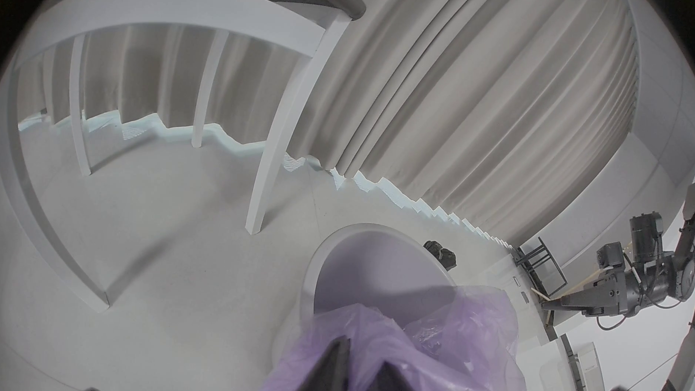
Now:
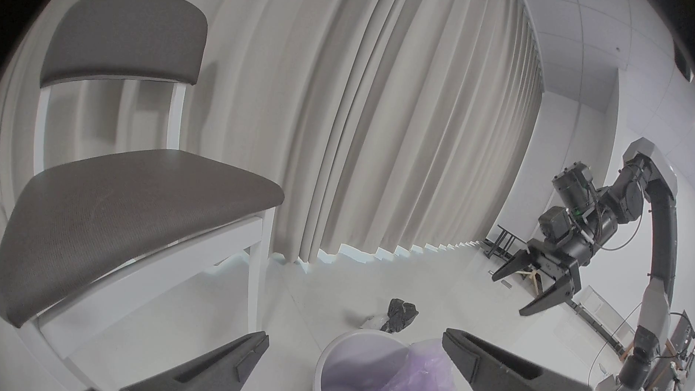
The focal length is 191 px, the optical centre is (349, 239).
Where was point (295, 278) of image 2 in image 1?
[323, 186]
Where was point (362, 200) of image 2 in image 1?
[423, 135]
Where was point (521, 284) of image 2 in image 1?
[536, 306]
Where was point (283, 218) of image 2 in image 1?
[332, 118]
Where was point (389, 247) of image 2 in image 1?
[432, 201]
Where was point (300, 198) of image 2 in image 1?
[361, 96]
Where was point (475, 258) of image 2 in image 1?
[504, 260]
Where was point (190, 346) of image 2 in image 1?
[178, 209]
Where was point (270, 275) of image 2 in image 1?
[298, 174]
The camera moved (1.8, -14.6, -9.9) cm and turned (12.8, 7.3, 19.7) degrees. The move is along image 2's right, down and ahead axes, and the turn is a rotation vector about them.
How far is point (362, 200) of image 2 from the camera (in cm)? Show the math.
In image 1: (423, 135)
Lens distortion: too large to triangulate
Depth by eye ≈ 94.6 cm
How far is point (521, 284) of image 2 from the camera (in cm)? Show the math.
In image 1: (536, 306)
Lens distortion: too large to triangulate
Depth by eye ≈ 170.9 cm
